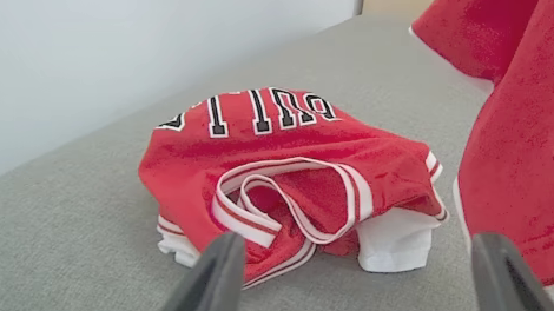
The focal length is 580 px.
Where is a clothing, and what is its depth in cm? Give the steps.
Location: (266, 169)
Endpoints: (154, 195), (441, 169)
Apparent size = √((441 - 154)² + (195 - 169)²) = 288 px
Actual size ≈ 19.2 cm
Distance = focal length · actual size / apparent size = 580 · 19.2 / 288 = 38.7 cm
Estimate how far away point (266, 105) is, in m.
0.425
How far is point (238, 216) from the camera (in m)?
0.362
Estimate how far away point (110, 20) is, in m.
0.696
